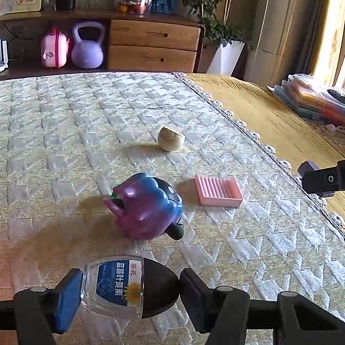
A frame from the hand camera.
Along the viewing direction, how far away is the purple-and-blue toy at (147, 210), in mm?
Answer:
Around 205mm.
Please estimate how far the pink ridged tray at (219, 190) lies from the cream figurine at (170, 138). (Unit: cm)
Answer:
They're about 8cm apart.
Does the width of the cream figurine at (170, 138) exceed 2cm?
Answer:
Yes.
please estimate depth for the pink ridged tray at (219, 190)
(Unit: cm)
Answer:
That's 28cm.
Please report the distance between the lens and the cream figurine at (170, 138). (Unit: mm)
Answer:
Its depth is about 321mm.
